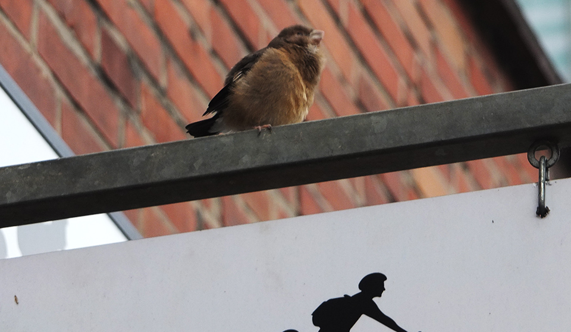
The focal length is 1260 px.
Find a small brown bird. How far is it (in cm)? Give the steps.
Position in the image: (267, 85)
Edge pixels: (195, 137), (323, 34)
Apparent size = √((323 − 195)² + (137 − 34)²) = 164 px
Real size ≈ 13.0 cm
Depth = focal length × real size ÷ apparent size = 1260 × 13.0 ÷ 164 = 99.9 cm
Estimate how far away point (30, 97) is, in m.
0.828
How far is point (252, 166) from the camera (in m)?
0.631
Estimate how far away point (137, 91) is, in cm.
92.6
